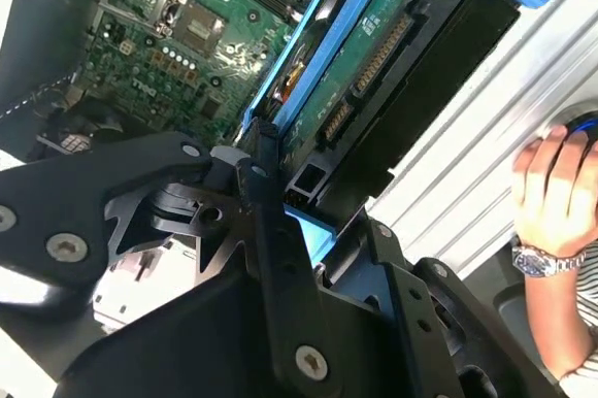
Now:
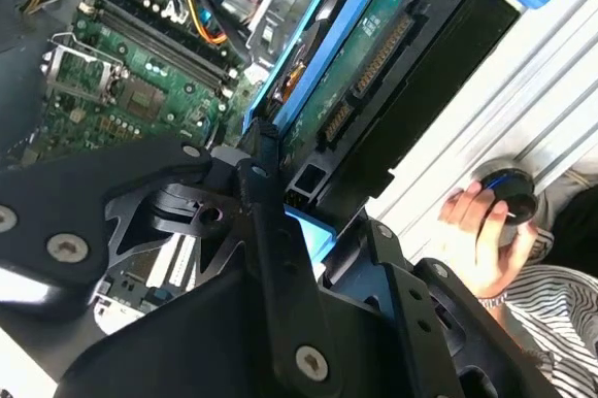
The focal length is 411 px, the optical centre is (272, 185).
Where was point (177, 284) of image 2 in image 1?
hidden
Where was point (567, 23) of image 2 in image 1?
out of view
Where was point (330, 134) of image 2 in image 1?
moved
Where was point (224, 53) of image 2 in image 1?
out of view
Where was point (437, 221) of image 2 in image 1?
[513, 173]
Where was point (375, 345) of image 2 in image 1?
on the gripper
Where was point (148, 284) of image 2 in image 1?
hidden
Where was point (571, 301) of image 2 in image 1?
out of view
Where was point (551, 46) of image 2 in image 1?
out of view
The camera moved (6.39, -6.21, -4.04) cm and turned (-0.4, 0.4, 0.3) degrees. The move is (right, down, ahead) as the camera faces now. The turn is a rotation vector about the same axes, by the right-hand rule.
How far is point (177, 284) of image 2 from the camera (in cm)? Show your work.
Match in image 1: hidden, so can't triangulate
Depth ~ 43.9 cm
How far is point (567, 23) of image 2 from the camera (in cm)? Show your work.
Match in image 1: out of view, so can't triangulate
Depth ~ 38.7 cm
